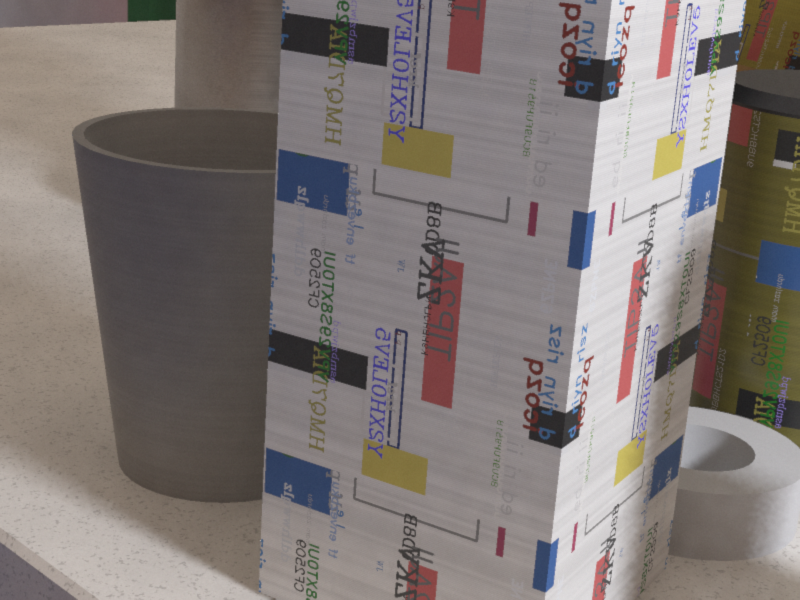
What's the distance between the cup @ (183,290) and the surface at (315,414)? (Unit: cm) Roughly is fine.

6

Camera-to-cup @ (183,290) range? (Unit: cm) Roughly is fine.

35

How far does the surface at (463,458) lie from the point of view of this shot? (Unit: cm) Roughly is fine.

29

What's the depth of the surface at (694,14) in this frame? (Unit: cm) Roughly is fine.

29

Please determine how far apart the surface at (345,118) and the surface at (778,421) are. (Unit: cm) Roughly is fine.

19

